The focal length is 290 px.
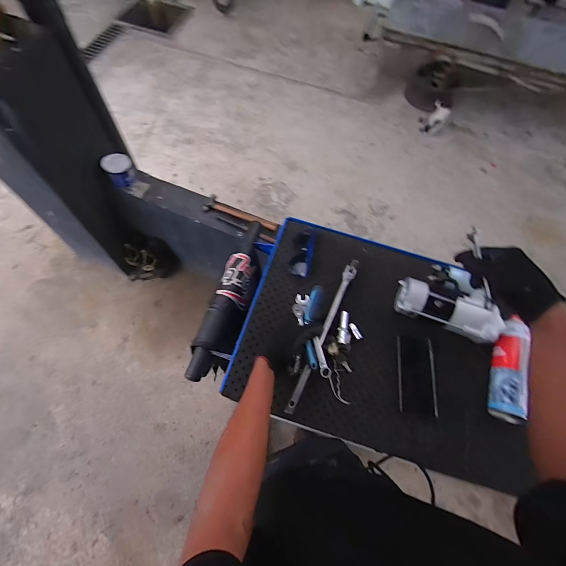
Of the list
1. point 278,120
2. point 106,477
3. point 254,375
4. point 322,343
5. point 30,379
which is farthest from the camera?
point 278,120

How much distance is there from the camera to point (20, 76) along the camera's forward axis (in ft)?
2.898

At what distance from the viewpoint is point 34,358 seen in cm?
147.4

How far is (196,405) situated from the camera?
1441 mm

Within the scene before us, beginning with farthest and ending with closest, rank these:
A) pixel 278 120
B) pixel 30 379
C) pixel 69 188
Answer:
pixel 278 120, pixel 30 379, pixel 69 188

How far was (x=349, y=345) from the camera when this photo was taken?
0.630m

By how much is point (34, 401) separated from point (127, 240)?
88.2 cm

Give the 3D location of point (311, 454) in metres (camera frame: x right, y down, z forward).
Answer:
(0.055, 0.324, 0.546)

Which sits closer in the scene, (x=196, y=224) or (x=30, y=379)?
(x=196, y=224)

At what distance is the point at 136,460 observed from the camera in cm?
132.0

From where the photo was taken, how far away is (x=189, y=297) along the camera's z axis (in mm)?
1610

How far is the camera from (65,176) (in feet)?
3.638

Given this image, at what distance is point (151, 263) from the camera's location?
1604 millimetres

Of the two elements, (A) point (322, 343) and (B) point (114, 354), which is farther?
(B) point (114, 354)

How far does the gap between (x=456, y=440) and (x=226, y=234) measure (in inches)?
40.80

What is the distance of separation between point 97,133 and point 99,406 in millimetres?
1238

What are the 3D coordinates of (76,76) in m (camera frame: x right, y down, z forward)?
(-0.759, -0.759, 1.060)

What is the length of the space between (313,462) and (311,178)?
1877 millimetres

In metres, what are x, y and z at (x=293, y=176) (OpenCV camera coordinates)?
(0.075, -0.781, 2.123)

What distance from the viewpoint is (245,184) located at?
7.050 feet

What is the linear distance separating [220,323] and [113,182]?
3.262 feet

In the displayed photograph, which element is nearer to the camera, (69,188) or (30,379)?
(69,188)

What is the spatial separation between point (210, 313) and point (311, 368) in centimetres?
26.1
